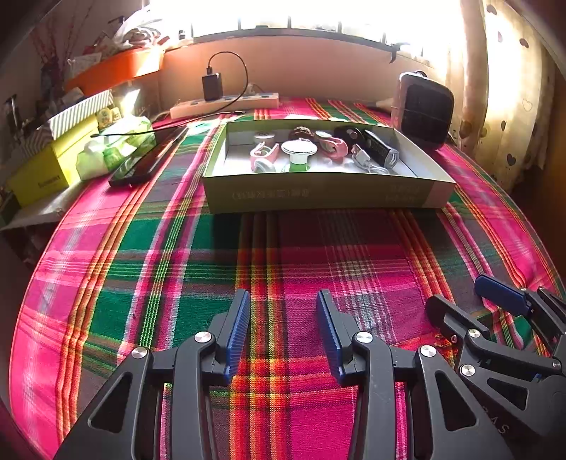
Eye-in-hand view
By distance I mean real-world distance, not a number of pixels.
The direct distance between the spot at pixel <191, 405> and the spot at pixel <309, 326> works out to 84 mm.
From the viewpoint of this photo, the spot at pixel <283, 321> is 119 mm away.
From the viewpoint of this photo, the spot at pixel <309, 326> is 117 mm away.
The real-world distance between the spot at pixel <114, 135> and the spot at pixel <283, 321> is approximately 363 mm.
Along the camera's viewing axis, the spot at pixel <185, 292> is 130 mm out.
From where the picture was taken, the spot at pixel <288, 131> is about 260 mm away.
